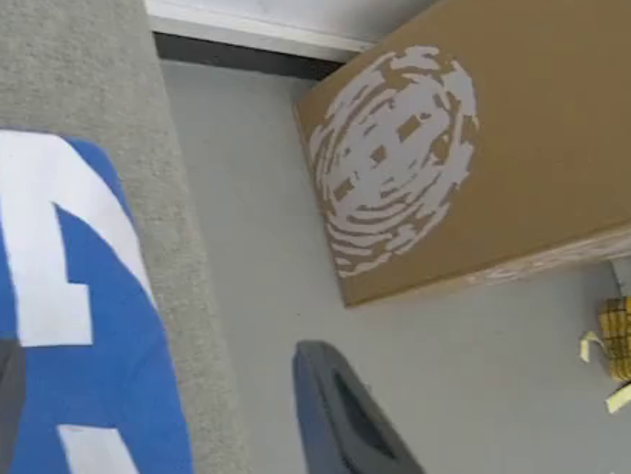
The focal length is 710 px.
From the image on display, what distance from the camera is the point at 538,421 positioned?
979mm

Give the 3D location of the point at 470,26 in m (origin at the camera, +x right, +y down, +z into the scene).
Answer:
(0.131, -0.184, 0.696)

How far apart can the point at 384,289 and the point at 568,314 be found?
466 mm

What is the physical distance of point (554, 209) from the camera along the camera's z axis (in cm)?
65.9

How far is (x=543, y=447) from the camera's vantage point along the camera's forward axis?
0.96 meters

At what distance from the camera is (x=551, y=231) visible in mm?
662

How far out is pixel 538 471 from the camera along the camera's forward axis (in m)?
0.94

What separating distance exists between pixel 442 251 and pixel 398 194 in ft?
0.24

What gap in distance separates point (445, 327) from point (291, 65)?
0.37 m

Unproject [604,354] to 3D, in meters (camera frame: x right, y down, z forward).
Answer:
(0.428, 0.181, 1.158)

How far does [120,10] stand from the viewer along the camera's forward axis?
25.2 centimetres

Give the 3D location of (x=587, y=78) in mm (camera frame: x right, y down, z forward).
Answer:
(211, -123, 638)

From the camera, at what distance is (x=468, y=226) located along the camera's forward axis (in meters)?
0.71

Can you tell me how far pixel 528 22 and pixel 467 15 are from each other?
5.7 centimetres

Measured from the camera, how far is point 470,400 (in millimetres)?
897

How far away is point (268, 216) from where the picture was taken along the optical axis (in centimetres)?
77.5
